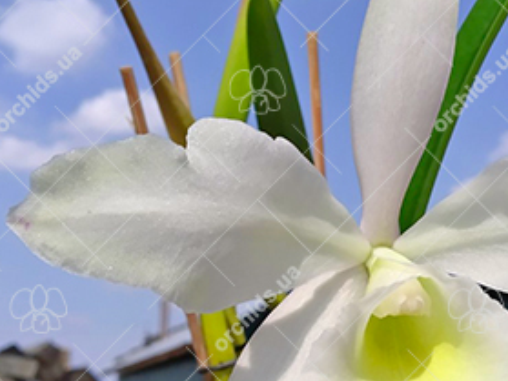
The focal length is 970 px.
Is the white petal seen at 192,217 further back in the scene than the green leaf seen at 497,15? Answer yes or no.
no

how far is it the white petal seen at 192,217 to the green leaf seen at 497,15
0.112 metres

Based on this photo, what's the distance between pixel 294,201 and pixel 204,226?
0.025 metres

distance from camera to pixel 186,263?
0.251 metres

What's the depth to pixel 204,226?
0.252 metres

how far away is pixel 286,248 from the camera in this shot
0.266 metres

